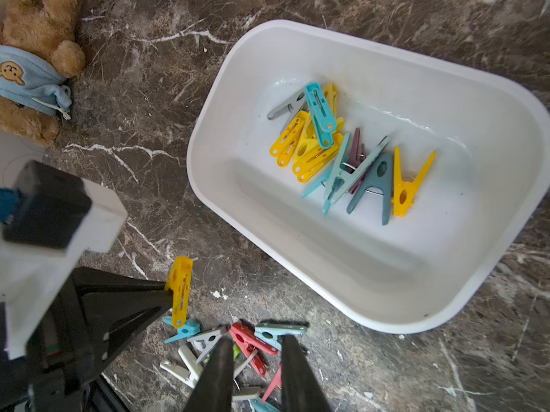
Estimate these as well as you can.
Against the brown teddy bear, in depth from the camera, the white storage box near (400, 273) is closer.
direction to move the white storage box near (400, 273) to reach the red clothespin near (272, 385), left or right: left
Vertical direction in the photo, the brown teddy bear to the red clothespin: down.
